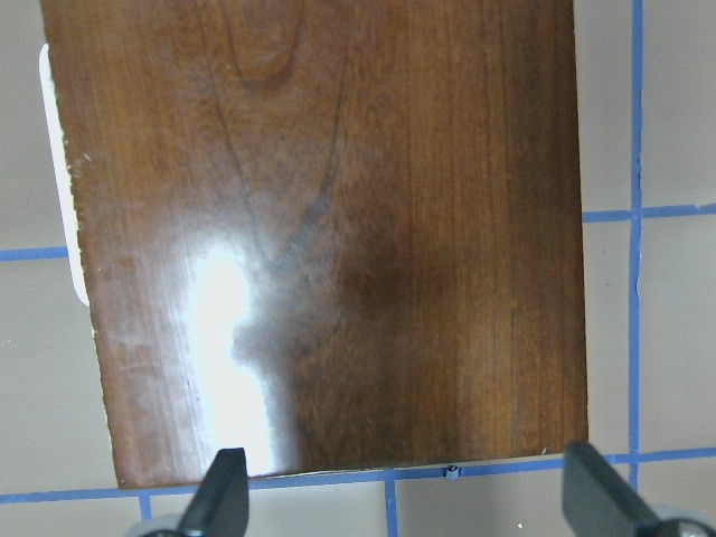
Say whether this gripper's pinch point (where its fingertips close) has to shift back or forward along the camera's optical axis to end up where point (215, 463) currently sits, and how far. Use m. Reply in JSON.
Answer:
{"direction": "back", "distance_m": 0.025}

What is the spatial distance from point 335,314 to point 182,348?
82 mm

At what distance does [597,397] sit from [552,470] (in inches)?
3.35

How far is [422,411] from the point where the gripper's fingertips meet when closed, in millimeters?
125

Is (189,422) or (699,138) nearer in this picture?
(189,422)

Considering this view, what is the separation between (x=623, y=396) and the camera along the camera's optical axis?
50.4 cm

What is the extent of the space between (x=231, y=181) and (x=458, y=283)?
0.128m

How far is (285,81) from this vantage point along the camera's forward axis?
0.257 metres

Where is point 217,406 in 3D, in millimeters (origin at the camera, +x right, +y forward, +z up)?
(-77, 280, -73)

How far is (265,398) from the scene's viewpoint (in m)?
0.280

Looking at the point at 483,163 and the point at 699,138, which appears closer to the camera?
the point at 483,163

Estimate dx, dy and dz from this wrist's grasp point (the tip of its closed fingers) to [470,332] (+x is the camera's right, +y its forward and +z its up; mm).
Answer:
(46, 116, 24)

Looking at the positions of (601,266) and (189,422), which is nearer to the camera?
(189,422)

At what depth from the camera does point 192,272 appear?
0.268 metres

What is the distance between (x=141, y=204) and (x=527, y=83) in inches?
7.99

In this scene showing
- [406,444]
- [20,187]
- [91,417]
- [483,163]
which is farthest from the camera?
[91,417]

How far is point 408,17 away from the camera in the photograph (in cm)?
25.3

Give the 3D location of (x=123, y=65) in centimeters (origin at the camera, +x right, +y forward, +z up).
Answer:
(-11.6, 25.4, 10.1)

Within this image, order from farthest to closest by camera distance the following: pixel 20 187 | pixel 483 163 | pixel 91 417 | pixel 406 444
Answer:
pixel 91 417
pixel 20 187
pixel 406 444
pixel 483 163

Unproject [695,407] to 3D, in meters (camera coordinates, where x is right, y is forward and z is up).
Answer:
(0.328, 0.508, -0.135)

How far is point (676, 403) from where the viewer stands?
507 mm

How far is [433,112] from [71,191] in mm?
186

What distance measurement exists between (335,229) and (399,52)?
9.3 centimetres

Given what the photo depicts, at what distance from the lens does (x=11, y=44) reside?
17.83 inches

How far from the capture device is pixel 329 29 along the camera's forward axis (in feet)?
0.832

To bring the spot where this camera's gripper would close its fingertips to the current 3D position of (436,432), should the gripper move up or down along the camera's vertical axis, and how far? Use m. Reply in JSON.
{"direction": "down", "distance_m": 0.031}

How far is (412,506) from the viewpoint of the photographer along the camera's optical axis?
0.514 meters
